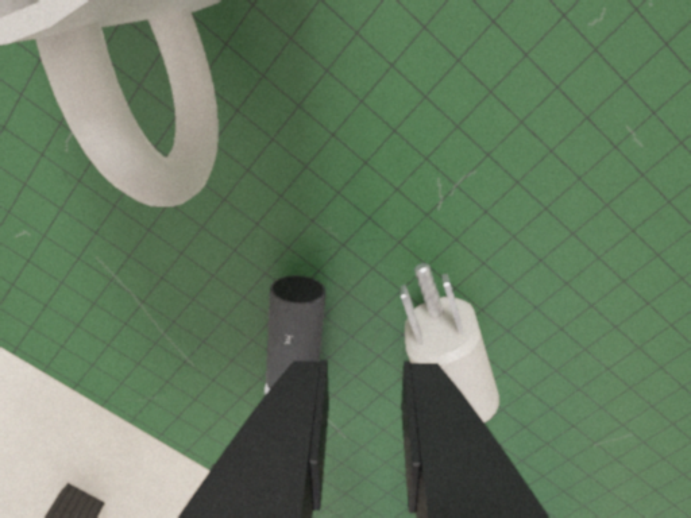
Q1. Say which is nearer to the lens: the battery at (293, 324) or the point at (189, 467). Use a full sentence.
A1. For the battery at (293, 324) versus the point at (189, 467), closer to the camera is the battery at (293, 324).

Q2. Say which is nearer to the lens: the point at (181, 65) or the plug at (450, 341). Use a full sentence.
A2. For the point at (181, 65) versus the plug at (450, 341), closer to the camera is the point at (181, 65).

Q3. Say which is nearer to the lens: the point at (325, 346) or the point at (618, 65). Use a full sentence.
A3. For the point at (325, 346) versus the point at (618, 65), closer to the camera is the point at (618, 65).

Q4. Say which is nearer to the lens: the point at (419, 270) or the point at (612, 404). Use a full sentence.
A4. For the point at (419, 270) versus the point at (612, 404), closer to the camera is the point at (419, 270).

Q5. camera to the point at (39, 271) distance pls
(Unit: inches) A rough figure will do. Tell me briefly.
A5. The scene depth at the point at (39, 271) is 7 inches.

Q6. need distance the battery at (293, 324) to the plug at (450, 341)
(Unit: inches) A rough figure will do. Use a full sentence.
A6. As the crow flies, the battery at (293, 324) to the plug at (450, 341) is 2 inches.

Q7. I need the actual distance from the point at (39, 271) to the point at (612, 404), not the on-screen one. (Unit: inches) A rough figure will do. Use a full sentence.
A7. distance from the point at (39, 271) to the point at (612, 404) is roughly 8 inches

